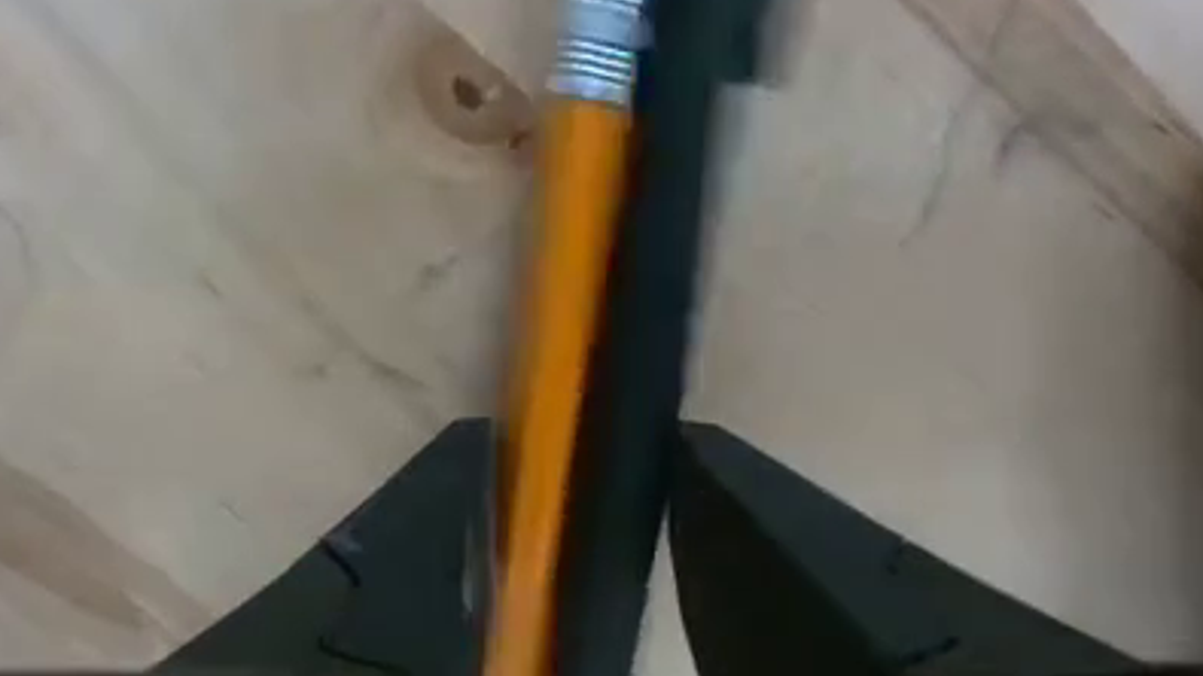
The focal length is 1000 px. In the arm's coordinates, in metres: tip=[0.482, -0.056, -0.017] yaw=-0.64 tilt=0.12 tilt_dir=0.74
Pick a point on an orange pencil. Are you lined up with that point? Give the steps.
Orange pencil: pixel (555, 324)
Spot straight below the gripper: (601, 476)
Error right in the picture: about -0.007 m
Error up in the picture: about 0.019 m
Picture right, in the arm's axes = (cos(yaw), sin(yaw)) = (cos(-0.64), sin(-0.64)) = (0.802, -0.597)
Picture up, in the arm's axes = (-sin(yaw), cos(yaw)) = (0.597, 0.802)
Move = error right * picture right + error up * picture up = -0.007 * (0.802, -0.597) + 0.019 * (0.597, 0.802) = (0.006, 0.019) m
Goal = tip + move = (0.482, -0.056) + (0.006, 0.019) = (0.488, -0.037) m
Length of the move = sqrt(0.006^2 + 0.019^2) = 0.01992 m
Lined up (within 0.02 m)? 0.01992 < 0.02, so yes
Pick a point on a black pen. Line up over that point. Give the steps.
Black pen: pixel (677, 217)
Spot straight below the gripper: (601, 476)
Error right in the picture: about 0.006 m
Error up in the picture: about 0.029 m
Picture right, in the arm's axes = (cos(yaw), sin(yaw)) = (cos(-0.64), sin(-0.64)) = (0.802, -0.597)
Picture up, in the arm's axes = (-sin(yaw), cos(yaw)) = (0.597, 0.802)
Move = error right * picture right + error up * picture up = 0.006 * (0.802, -0.597) + 0.029 * (0.597, 0.802) = (0.022, 0.020) m
Goal = tip + move = (0.482, -0.056) + (0.022, 0.020) = (0.504, -0.036) m
Length of the move = sqrt(0.022^2 + 0.020^2) = 0.030 m
Already lined up (within 0.02 m)? 0.030 >= 0.02, so no
